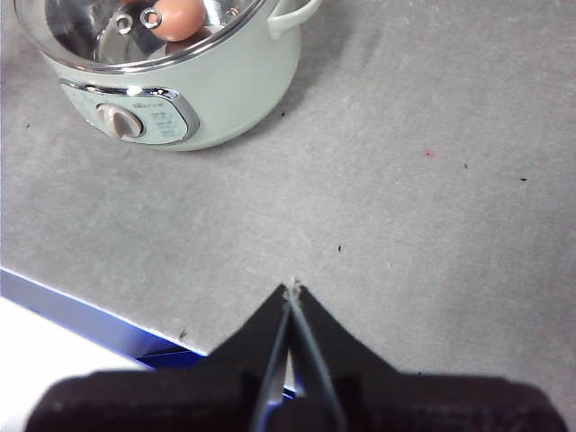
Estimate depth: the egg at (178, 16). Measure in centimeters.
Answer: ~38.1 cm
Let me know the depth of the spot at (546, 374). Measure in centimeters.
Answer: ~31.9 cm
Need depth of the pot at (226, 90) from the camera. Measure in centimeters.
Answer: ~35.4 cm
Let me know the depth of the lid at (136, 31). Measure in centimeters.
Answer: ~41.9 cm
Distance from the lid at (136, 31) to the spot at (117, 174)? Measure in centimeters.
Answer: ~14.9 cm
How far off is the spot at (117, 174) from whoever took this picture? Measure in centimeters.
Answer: ~43.3 cm
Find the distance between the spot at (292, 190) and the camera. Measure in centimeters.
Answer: ~40.5 cm
